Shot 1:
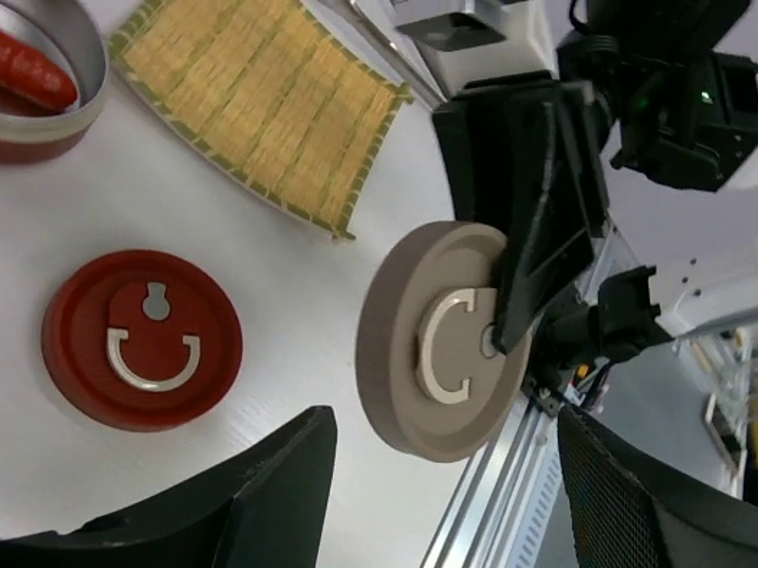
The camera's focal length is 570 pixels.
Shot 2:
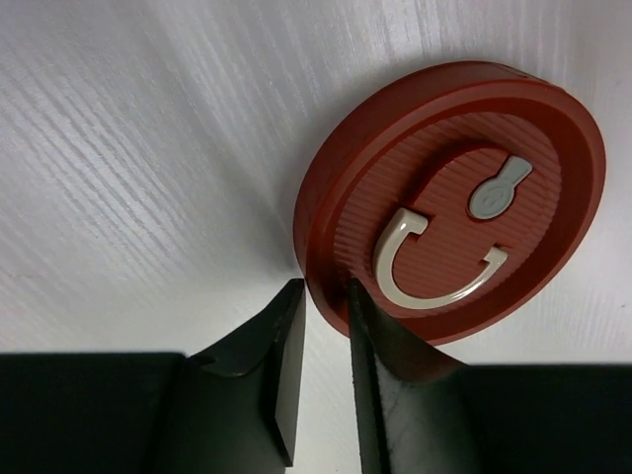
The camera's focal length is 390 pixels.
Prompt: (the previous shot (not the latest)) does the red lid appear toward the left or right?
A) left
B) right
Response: A) left

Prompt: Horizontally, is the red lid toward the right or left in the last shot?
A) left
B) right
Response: B) right

